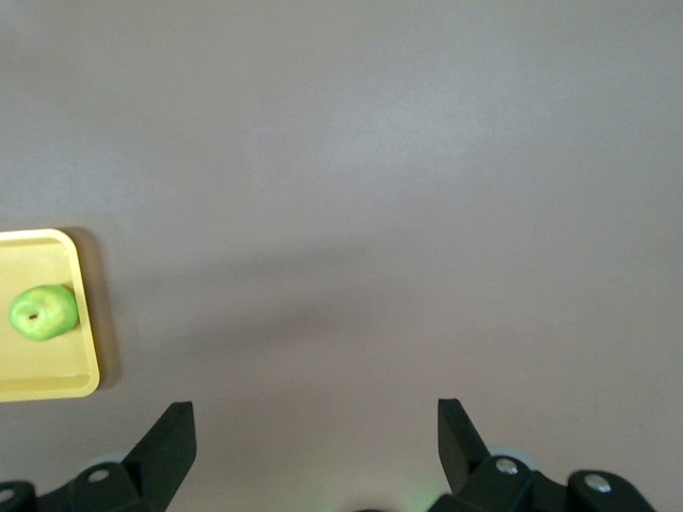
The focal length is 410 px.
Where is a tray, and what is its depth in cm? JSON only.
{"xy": [53, 379], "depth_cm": 66.2}
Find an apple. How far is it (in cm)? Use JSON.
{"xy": [43, 312], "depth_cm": 59.2}
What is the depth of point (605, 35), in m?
0.552
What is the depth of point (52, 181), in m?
0.614
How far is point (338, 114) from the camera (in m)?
0.583
